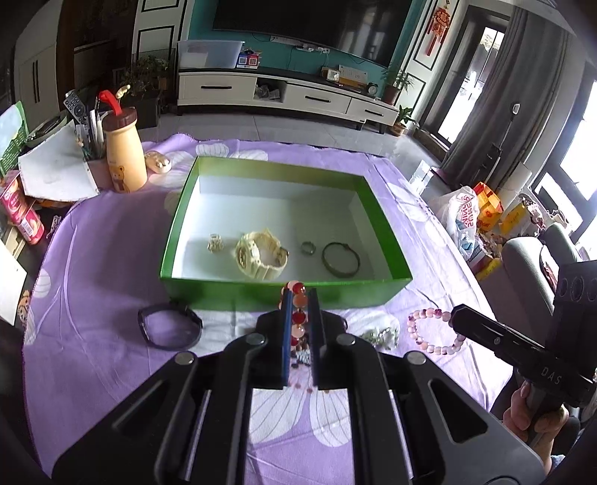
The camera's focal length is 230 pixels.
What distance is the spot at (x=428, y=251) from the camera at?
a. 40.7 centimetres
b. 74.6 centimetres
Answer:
a
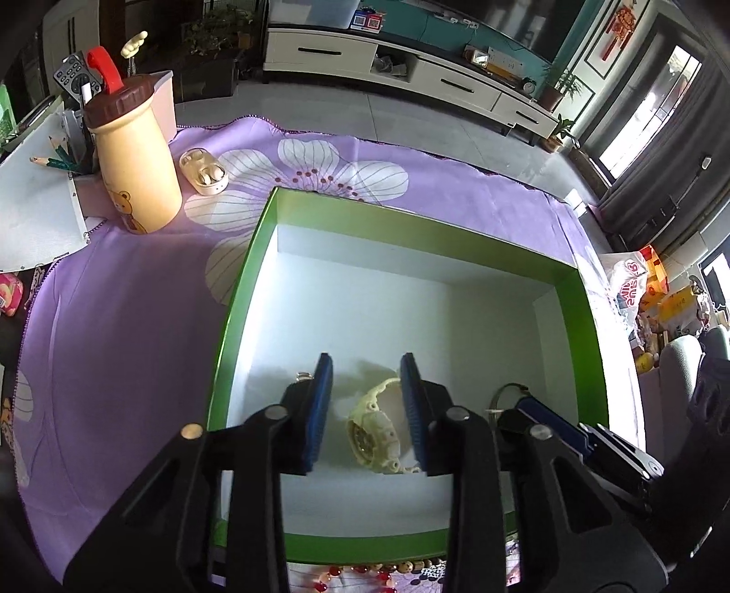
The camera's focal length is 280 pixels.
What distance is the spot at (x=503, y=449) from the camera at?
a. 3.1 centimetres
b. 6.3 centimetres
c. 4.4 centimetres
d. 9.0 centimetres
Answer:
b
